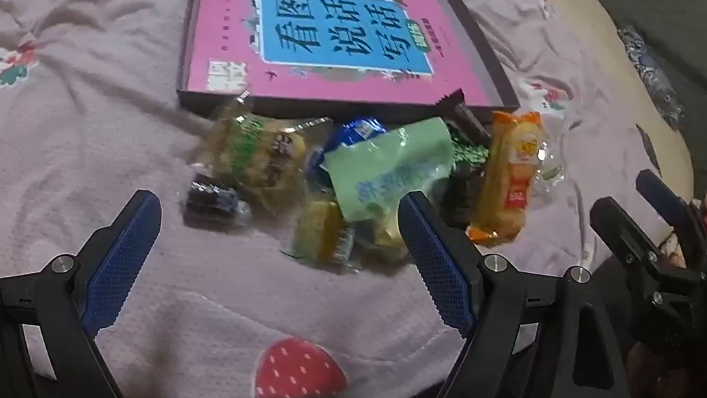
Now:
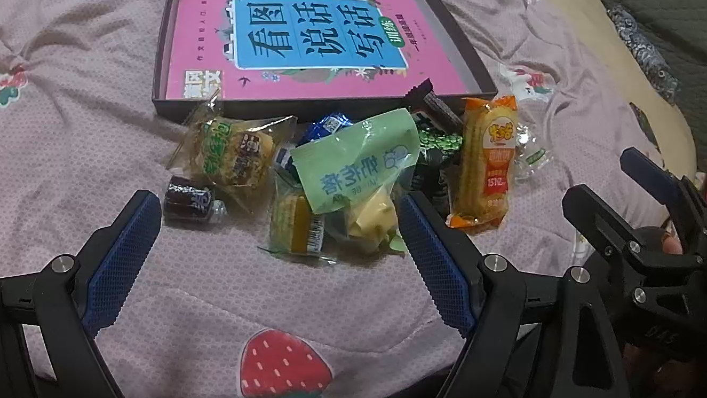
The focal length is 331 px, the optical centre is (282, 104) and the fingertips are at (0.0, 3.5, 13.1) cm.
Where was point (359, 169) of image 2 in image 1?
[394, 177]
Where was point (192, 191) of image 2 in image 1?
[217, 191]
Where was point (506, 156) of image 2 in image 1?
[529, 172]
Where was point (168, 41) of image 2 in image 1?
[192, 28]
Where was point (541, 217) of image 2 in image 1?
[552, 233]
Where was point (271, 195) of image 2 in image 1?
[299, 198]
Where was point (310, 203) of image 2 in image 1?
[342, 210]
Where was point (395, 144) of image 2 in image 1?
[428, 154]
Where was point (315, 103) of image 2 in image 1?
[342, 104]
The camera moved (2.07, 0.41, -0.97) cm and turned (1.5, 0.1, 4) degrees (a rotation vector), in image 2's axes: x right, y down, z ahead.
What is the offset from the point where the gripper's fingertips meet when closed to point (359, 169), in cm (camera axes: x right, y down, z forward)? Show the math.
Match in image 1: (394, 177)
Lens distortion: too large to triangulate
Estimated depth ≈ 18.3 cm
Right of the camera ≈ 4.4 cm
Down from the camera ≈ 3.7 cm
Offset = (right, down, depth) − fingertips = (4.4, 3.7, 18.3) − (0.0, 3.5, 13.1) = (4.4, 0.2, 5.2) cm
Between the fingers? no
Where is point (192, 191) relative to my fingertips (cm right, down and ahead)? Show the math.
Match in image 1: (217, 191)
Lens distortion: too large to triangulate
Estimated depth ≈ 18.9 cm
Right of the camera ≈ -5.5 cm
Down from the camera ≈ 5.2 cm
Offset = (right, down, depth) − fingertips = (-5.5, 5.2, 18.9) − (0.0, 3.5, 13.1) = (-5.5, 1.7, 5.8) cm
Between the fingers? no
